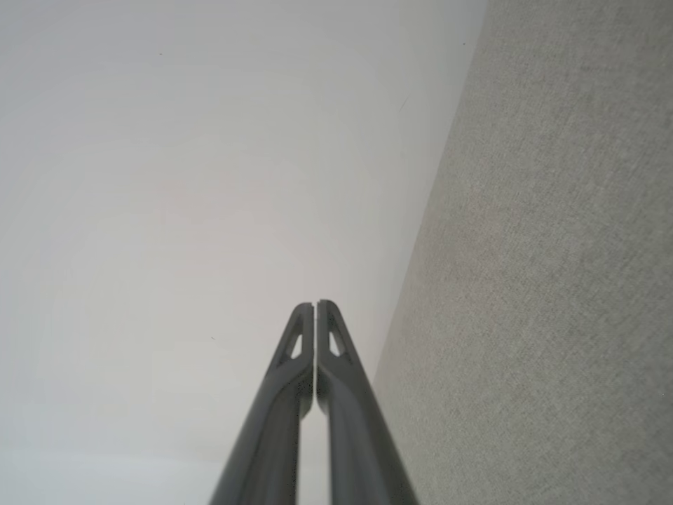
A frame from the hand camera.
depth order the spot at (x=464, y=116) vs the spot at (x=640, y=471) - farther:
The spot at (x=464, y=116).
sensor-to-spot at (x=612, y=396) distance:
15.4 cm.
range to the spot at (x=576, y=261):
17.7 cm.
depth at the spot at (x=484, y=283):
25.3 cm.
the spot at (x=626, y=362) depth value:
14.9 cm.
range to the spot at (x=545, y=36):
21.8 cm.
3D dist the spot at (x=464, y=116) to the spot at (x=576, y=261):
19.9 cm.
